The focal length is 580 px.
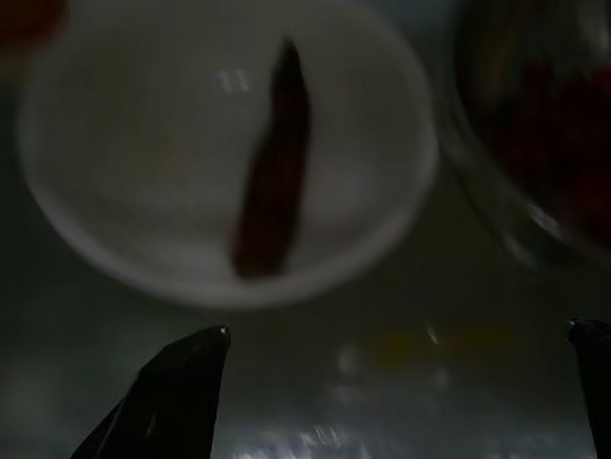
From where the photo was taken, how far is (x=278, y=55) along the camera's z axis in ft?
0.903

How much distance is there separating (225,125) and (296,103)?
0.034 meters

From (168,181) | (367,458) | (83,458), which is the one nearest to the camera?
(83,458)

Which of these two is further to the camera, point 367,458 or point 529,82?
point 529,82

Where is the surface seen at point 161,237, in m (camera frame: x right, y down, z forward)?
(-0.058, 0.003, 0.242)

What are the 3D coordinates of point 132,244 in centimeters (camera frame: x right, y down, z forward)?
(-6.7, 0.6, 23.0)

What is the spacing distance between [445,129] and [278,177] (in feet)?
0.233

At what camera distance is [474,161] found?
0.667 ft

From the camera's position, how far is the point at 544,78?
0.869ft

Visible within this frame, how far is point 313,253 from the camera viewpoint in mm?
235

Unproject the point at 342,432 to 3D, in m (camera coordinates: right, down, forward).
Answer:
(0.014, 0.078, 0.221)

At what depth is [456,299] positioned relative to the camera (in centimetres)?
24.2

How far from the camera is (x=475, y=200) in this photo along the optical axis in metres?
0.216

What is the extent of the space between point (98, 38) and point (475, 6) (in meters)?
0.154

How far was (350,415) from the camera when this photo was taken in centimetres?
22.4

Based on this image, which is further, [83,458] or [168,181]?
[168,181]

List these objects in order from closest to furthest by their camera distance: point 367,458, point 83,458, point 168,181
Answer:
1. point 83,458
2. point 367,458
3. point 168,181

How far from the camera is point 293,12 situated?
0.880ft

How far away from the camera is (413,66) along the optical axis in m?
0.242

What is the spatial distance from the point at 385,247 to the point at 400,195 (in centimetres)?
2.8

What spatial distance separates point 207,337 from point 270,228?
13.2cm

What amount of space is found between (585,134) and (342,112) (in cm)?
10.9

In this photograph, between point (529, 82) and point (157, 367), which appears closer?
point (157, 367)
